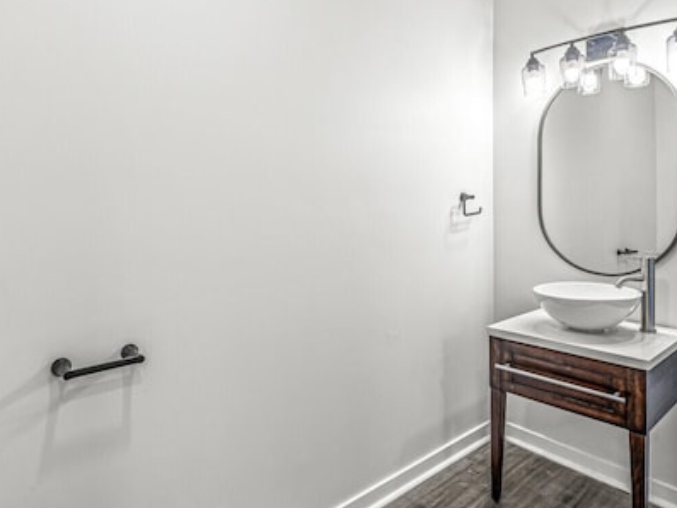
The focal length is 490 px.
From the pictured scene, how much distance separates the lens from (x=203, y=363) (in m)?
1.55

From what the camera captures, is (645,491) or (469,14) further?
(469,14)

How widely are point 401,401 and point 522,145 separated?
4.68 feet

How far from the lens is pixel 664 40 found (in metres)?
2.01

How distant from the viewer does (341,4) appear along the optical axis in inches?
71.7

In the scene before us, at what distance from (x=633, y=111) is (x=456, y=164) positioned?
0.79 metres

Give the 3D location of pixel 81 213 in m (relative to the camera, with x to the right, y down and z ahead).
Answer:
(-0.68, -0.11, 1.27)

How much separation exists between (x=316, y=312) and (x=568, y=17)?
1857 mm

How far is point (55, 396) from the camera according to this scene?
1.27 metres

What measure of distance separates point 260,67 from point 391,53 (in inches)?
27.5

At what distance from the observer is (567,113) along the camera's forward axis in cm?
234

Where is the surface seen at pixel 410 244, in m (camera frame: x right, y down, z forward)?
(0.32, -0.05, 2.21)

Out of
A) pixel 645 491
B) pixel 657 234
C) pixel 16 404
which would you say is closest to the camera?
pixel 16 404

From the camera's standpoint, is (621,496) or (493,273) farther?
(493,273)

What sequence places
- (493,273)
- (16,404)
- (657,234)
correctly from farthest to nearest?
(493,273)
(657,234)
(16,404)

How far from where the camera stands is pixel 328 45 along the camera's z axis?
1.79 m

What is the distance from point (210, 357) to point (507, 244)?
1736mm

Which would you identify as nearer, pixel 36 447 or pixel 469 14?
pixel 36 447

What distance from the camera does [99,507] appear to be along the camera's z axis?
1363 millimetres

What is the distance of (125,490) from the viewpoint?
4.62 ft

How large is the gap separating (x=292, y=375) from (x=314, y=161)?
0.79 meters

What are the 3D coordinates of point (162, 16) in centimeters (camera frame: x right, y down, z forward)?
(-52, -70, 136)

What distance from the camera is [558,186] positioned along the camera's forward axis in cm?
240
